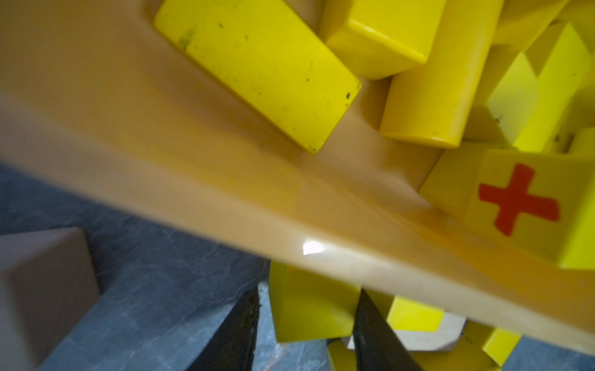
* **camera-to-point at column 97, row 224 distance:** 8.1 cm
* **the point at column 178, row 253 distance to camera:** 9.1 cm
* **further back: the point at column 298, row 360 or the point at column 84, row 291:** the point at column 298, row 360
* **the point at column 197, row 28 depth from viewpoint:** 6.1 cm
